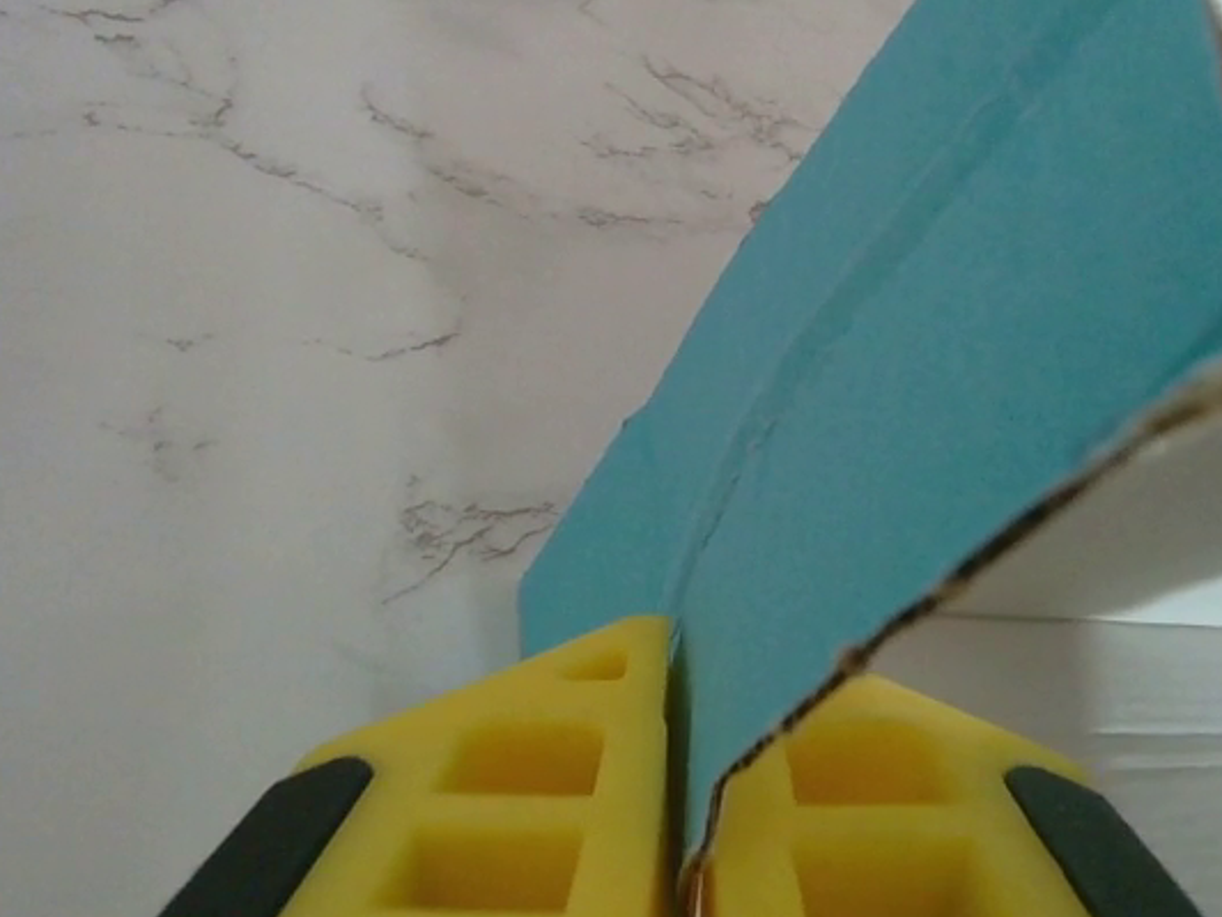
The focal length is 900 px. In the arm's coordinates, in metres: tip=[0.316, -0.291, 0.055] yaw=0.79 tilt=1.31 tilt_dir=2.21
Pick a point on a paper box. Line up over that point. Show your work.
Paper box: at (986, 371)
Where the gripper would land: (523, 802)
Error right in the image ≈ -0.011 m (measured in the arm's xy plane; from this camera angle, the point appears right of the landing spot)
Error up in the image ≈ -0.006 m (measured in the arm's xy plane; from this camera angle, the point appears above the landing spot)
Image right, in the arm's axes = (cos(yaw), sin(yaw)) = (cos(0.79), sin(0.79)) = (0.704, 0.710)
Image up, in the arm's axes = (-sin(yaw), cos(yaw)) = (-0.710, 0.704)
Move = error right · image right + error up · image up = -0.011 · (0.704, 0.710) + (-0.006) · (-0.710, 0.704) = (-0.003, -0.012) m
Target = tip + move = (0.316, -0.291) + (-0.003, -0.012) = (0.313, -0.303) m
Distance to move = √((-0.003)² + (-0.012)²) = 0.012 m
Lined up before the move (within 0.02 m)? 0.012 < 0.02, so yes
